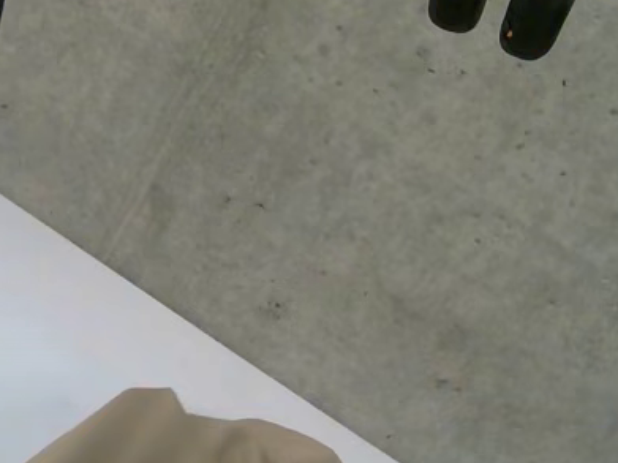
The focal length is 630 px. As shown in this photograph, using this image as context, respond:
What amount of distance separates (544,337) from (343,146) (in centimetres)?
29.5

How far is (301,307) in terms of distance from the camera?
0.724 m

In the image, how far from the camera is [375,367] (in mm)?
720

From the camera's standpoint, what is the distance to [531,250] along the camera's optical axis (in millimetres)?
671

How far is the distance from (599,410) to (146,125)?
589 mm

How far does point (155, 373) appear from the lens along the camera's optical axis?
0.633m

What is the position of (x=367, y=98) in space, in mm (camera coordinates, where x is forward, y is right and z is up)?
(673, 63, 144)

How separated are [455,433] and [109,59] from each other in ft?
1.918

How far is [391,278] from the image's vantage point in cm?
70.1

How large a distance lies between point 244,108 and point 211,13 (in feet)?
0.373

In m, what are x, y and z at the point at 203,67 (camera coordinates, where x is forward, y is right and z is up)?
(0.697, -0.121, 0.188)

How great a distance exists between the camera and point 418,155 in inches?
26.53

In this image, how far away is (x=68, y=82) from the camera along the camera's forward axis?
28.61 inches

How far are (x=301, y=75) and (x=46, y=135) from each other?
1.067ft

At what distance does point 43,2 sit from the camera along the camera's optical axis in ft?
2.347

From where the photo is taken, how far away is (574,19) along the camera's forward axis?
0.625m

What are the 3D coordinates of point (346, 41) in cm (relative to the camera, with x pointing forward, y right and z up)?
(66.6, 4.1, 20.5)

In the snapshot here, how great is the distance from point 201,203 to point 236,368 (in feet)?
0.637
